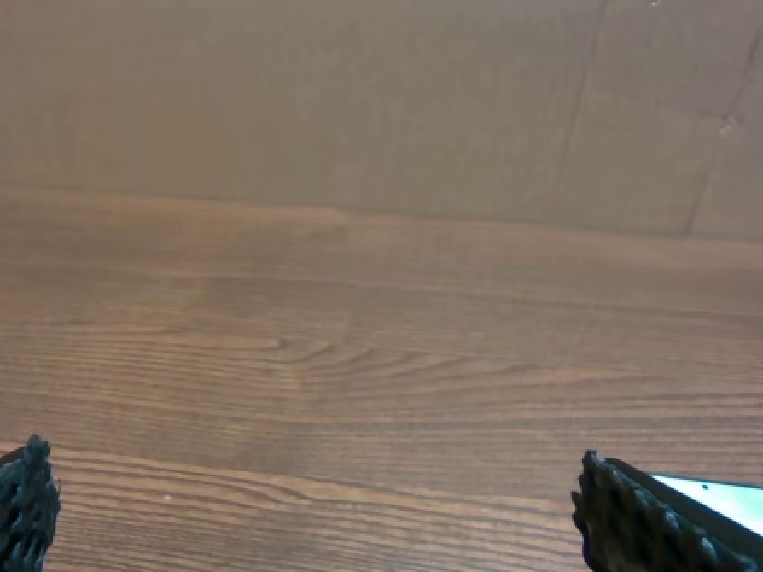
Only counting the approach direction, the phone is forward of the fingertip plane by thirteen centimetres.
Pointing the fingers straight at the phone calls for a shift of twenty-two centimetres to the right and fifteen centimetres down.
